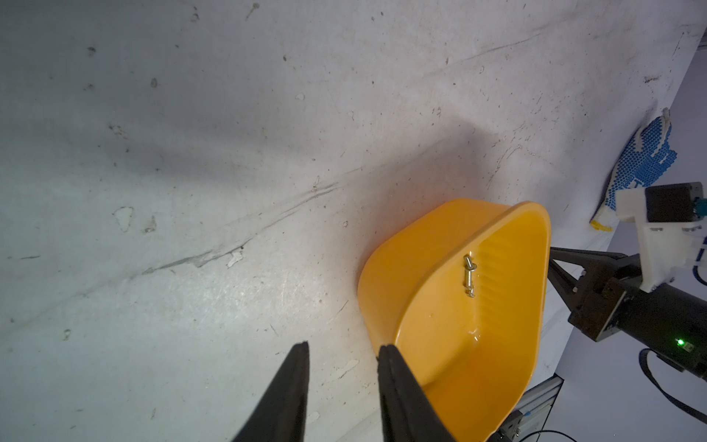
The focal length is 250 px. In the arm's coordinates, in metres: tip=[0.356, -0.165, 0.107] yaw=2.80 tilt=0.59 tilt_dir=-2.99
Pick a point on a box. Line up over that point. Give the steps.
Box: at (479, 363)
Spot straight below the gripper: (283, 275)
Error right in the picture ~ 0.228 m
Error up in the picture ~ -0.155 m
Picture right, in the arm's axes = (cos(yaw), sin(yaw)) = (cos(2.80), sin(2.80)) = (-0.942, 0.335)
Picture up, in the arm's axes = (-sin(yaw), cos(yaw)) = (-0.335, -0.942)
Move = error right * picture right + error up * picture up = 0.228 * (-0.942, 0.335) + (-0.155) * (-0.335, -0.942) = (-0.163, 0.222) m
Target = tip + move = (0.356, -0.165) + (-0.163, 0.222) = (0.193, 0.057) m
Length of the move = sqrt((-0.163)**2 + 0.222**2) = 0.275 m
Lined up already (within 0.02 m)? 0.275 >= 0.02, so no
